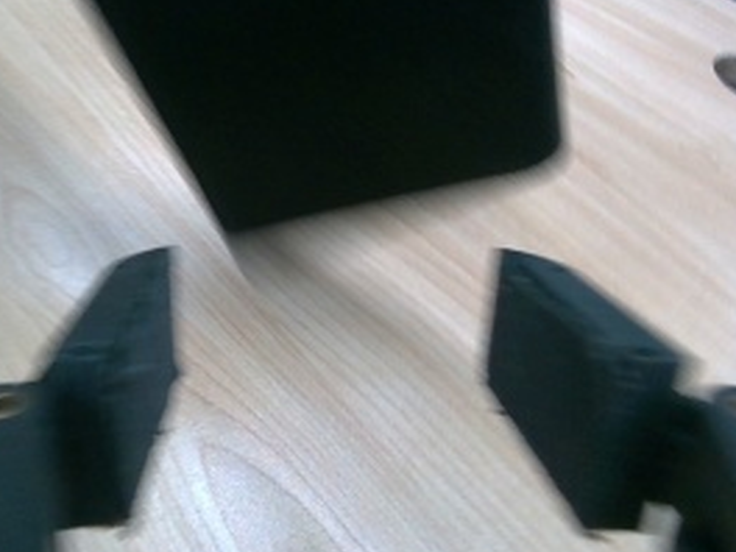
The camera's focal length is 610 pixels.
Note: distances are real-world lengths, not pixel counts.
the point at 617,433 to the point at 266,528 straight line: 0.12 metres.
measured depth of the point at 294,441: 0.19 metres.
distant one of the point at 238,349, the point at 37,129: The point at 37,129.
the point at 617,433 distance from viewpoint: 0.07 metres.
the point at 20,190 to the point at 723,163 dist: 0.33 metres.
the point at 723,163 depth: 0.32 metres.
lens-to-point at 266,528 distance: 0.17 metres.
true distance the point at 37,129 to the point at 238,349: 0.13 metres.
